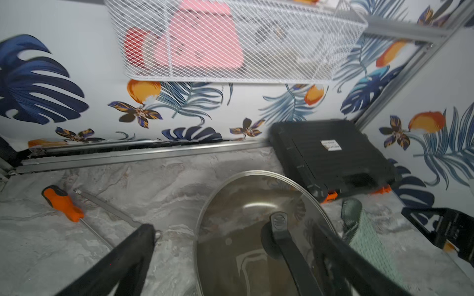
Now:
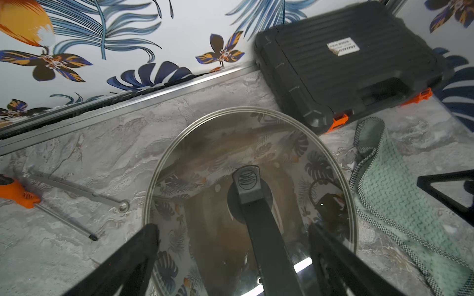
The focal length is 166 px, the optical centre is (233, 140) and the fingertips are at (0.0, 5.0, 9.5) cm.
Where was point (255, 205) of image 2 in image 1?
[285, 241]
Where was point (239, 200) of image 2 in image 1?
[272, 236]
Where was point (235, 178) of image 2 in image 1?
[271, 219]
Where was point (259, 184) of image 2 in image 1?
[286, 227]
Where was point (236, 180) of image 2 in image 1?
[272, 221]
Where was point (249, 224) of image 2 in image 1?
[285, 254]
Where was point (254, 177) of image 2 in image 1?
[284, 221]
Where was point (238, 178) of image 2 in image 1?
[273, 219]
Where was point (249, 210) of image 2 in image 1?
[282, 243]
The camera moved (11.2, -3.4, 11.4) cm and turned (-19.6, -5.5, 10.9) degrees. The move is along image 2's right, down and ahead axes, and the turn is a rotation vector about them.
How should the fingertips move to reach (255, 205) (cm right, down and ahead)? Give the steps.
Same point in image 1: (285, 241)
Lens distortion: small
Without the rotation = (285, 241) rotated by (19.6, 5.5, -10.9) degrees = (307, 165)
Shift in x = 307 - 255 = 52 px
Pixels from centre = 307 - 233 = 74 px
Depth = (focal length * move right - pixels from centre * move ahead) / shift = (166 * 11.2 - 74 * 11.4) / 52 = (1859.2 - 843.6) / 52 = 1015.6 / 52 = 19.5 cm
Right of the camera: about 2.6 cm
Down from the camera: about 7.2 cm
Offset = (right, down, depth) - fingertips = (2.6, 7.2, 19.5) - (0.0, 5.0, 9.5) = (2.6, 2.2, 10.0) cm
Between the fingers? no
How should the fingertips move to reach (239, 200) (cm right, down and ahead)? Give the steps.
Same point in image 1: (272, 236)
Lens distortion: small
Without the rotation = (272, 236) rotated by (19.6, 5.5, -10.9) degrees = (295, 163)
Shift in x = 295 - 239 = 56 px
Pixels from centre = 295 - 233 = 62 px
Depth = (focal length * move right - pixels from centre * move ahead) / shift = (166 * 11.2 - 62 * 11.4) / 56 = (1859.2 - 706.8) / 56 = 1152.4 / 56 = 20.6 cm
Right of the camera: about 0.7 cm
Down from the camera: about 7.0 cm
Offset = (right, down, depth) - fingertips = (0.7, 7.0, 20.6) - (0.0, 5.0, 9.5) = (0.7, 2.0, 11.1) cm
Between the fingers? no
